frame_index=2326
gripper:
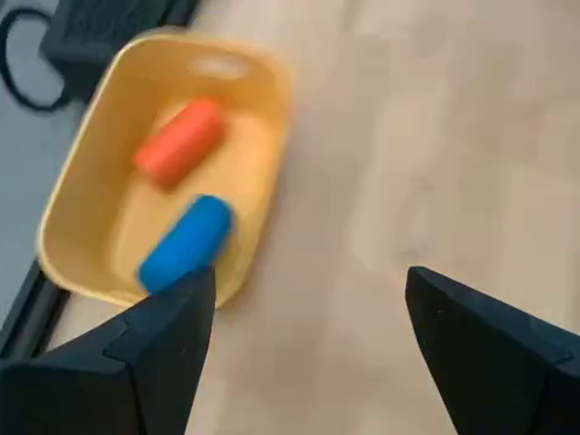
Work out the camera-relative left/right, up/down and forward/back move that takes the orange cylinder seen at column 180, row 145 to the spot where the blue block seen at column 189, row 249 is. 0.013 meters right, 0.059 meters down, 0.036 meters back.
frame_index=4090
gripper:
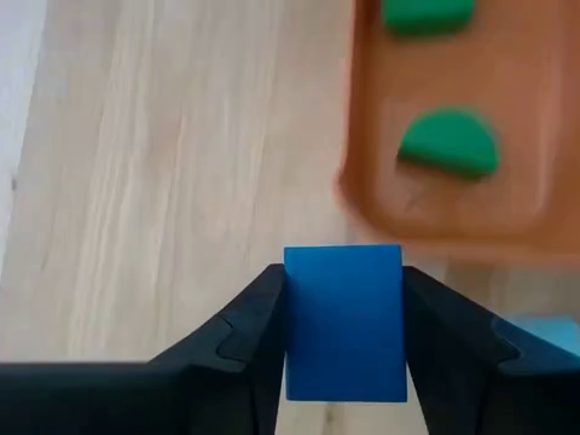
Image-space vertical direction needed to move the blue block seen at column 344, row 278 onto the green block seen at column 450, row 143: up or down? Up.
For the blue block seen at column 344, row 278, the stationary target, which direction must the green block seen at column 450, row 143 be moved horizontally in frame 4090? Left.
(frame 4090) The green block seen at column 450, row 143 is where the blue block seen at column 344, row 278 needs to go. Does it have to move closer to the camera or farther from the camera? Farther.
